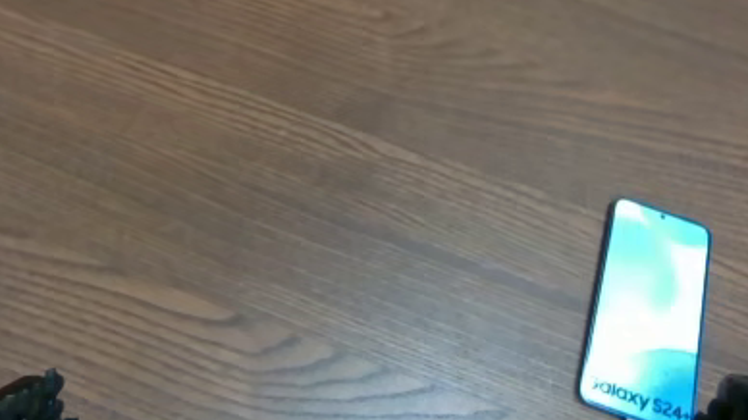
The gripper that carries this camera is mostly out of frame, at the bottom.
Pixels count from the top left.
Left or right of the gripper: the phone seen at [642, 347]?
Right, that's it.
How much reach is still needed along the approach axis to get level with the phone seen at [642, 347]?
Around 263 millimeters to go.
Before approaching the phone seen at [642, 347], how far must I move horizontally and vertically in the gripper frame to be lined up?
Move the gripper 189 millimeters right and 209 millimeters down.
